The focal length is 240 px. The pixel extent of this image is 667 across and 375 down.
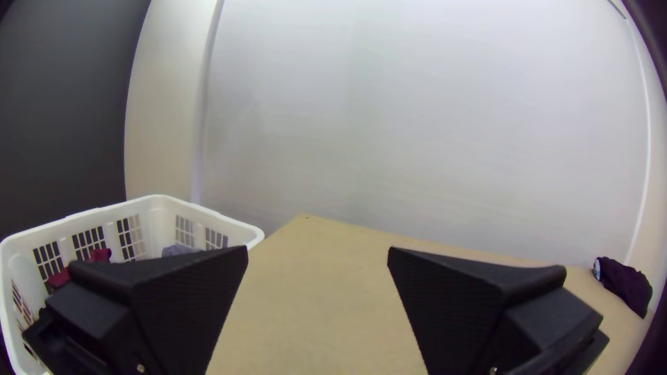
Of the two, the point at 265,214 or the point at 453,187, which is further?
the point at 265,214

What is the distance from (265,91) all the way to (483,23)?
0.681 metres

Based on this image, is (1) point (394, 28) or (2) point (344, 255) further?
(1) point (394, 28)

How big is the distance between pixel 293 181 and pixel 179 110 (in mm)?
514

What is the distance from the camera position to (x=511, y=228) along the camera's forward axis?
509 millimetres

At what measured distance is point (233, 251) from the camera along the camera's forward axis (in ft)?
0.297

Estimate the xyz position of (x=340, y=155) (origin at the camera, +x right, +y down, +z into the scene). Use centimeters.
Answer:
(6.2, -9.7, 62.3)

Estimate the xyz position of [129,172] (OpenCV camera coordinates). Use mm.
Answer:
(-911, -96, 904)

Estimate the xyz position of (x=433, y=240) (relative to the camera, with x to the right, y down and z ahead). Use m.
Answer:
(0.317, 0.132, 0.590)

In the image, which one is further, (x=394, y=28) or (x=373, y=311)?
(x=394, y=28)

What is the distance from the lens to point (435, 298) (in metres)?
0.069

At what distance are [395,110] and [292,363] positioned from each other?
571 mm

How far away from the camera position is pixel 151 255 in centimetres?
57.4

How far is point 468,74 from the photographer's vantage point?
47.6cm

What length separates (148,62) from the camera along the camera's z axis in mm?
756

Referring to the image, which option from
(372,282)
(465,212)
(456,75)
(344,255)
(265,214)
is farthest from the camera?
(265,214)

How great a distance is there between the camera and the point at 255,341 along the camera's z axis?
210 millimetres

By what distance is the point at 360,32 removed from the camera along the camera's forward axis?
21.04 inches

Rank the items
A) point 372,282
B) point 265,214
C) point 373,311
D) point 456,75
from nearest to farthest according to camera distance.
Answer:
point 373,311 → point 372,282 → point 456,75 → point 265,214

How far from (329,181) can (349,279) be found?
1.109ft

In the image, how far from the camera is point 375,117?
0.577 metres

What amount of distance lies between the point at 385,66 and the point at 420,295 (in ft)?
1.979

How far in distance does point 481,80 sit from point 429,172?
0.978ft
